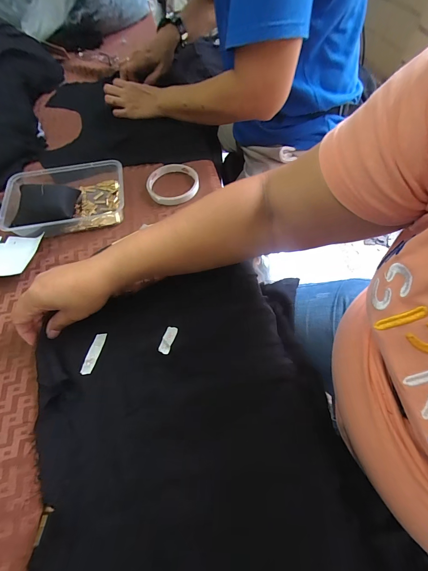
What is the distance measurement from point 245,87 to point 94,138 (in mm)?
338

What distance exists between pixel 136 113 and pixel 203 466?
0.66 metres

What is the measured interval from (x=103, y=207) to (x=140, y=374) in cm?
27.2

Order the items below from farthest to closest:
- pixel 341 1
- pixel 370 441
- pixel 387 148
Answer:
pixel 341 1 → pixel 370 441 → pixel 387 148

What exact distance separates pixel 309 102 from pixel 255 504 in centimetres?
64.6

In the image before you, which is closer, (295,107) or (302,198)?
(302,198)

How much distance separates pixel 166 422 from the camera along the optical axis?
0.887 feet

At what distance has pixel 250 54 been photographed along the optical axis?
376 millimetres

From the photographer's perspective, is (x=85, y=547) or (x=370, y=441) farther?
(x=370, y=441)

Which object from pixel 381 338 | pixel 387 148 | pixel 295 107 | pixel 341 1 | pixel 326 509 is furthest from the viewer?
pixel 295 107

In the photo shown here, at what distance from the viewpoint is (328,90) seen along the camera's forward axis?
20.17 inches

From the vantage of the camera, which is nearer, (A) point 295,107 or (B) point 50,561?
(B) point 50,561

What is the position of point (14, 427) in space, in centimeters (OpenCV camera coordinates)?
(-20.9, 14.9, 27.6)

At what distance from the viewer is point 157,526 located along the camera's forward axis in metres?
0.24

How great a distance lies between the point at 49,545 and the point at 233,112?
1.985 ft

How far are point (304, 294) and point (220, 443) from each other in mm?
330

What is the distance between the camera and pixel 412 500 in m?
0.23

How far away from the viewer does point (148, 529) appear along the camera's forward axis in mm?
235

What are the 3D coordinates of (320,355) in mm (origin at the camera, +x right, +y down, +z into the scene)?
(175, 114, 431)

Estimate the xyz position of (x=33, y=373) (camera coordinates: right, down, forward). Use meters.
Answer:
(-0.208, 0.101, 0.302)

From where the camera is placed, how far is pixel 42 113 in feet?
1.98

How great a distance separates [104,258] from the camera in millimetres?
279

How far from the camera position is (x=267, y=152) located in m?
0.61
